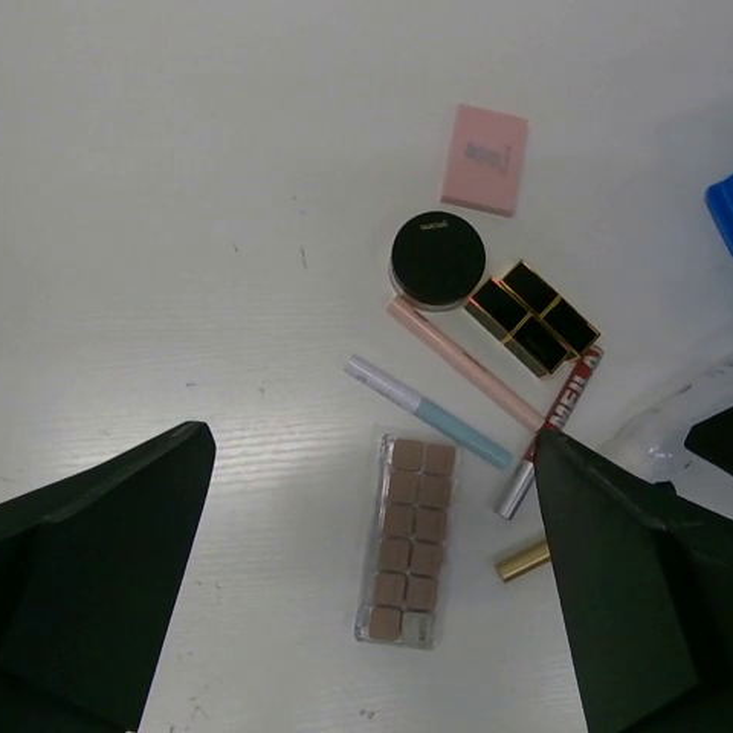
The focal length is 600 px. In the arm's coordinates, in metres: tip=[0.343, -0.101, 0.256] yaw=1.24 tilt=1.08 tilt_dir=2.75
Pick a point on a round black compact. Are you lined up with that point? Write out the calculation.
Round black compact: pixel (435, 252)
Where the gripper would land if lowered vertically: (346, 469)
Offset right in the picture ≈ 0.054 m
Offset up in the picture ≈ 0.138 m
Picture right, in the arm's axes = (cos(yaw), sin(yaw)) = (cos(1.24), sin(1.24)) = (0.325, 0.946)
Picture up, in the arm's axes = (-sin(yaw), cos(yaw)) = (-0.946, 0.325)
Move = offset right * picture right + offset up * picture up = 0.054 * (0.325, 0.946) + 0.138 * (-0.946, 0.325) = (-0.113, 0.096) m
Target = tip + move = (0.343, -0.101) + (-0.113, 0.096) = (0.230, -0.005) m
Length of the move = sqrt((-0.113)^2 + 0.096^2) = 0.148 m
Lined up (within 0.02 m)? 0.148 >= 0.02, so no
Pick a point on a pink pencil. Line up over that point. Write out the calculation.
Pink pencil: pixel (432, 336)
Where the gripper would land if lowered vertically: (346, 469)
Offset right in the picture ≈ 0.055 m
Offset up in the picture ≈ 0.089 m
Picture right, in the arm's axes = (cos(yaw), sin(yaw)) = (cos(1.24), sin(1.24)) = (0.325, 0.946)
Picture up, in the arm's axes = (-sin(yaw), cos(yaw)) = (-0.946, 0.325)
Move = offset right * picture right + offset up * picture up = 0.055 * (0.325, 0.946) + 0.089 * (-0.946, 0.325) = (-0.066, 0.081) m
Target = tip + move = (0.343, -0.101) + (-0.066, 0.081) = (0.277, -0.020) m
Length of the move = sqrt((-0.066)^2 + 0.081^2) = 0.104 m
Already lined up (within 0.02 m)? 0.104 >= 0.02, so no
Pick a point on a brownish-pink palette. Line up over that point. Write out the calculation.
Brownish-pink palette: pixel (405, 556)
Where the gripper would land if lowered vertically: (346, 469)
Offset right in the picture ≈ 0.037 m
Offset up in the picture ≈ -0.054 m
Picture right, in the arm's axes = (cos(yaw), sin(yaw)) = (cos(1.24), sin(1.24)) = (0.325, 0.946)
Picture up, in the arm's axes = (-sin(yaw), cos(yaw)) = (-0.946, 0.325)
Move = offset right * picture right + offset up * picture up = 0.037 * (0.325, 0.946) + (-0.054) * (-0.946, 0.325) = (0.063, 0.017) m
Target = tip + move = (0.343, -0.101) + (0.063, 0.017) = (0.406, -0.084) m
Length of the move = sqrt(0.063^2 + 0.017^2) = 0.065 m
Already lined up (within 0.02 m)? 0.065 >= 0.02, so no
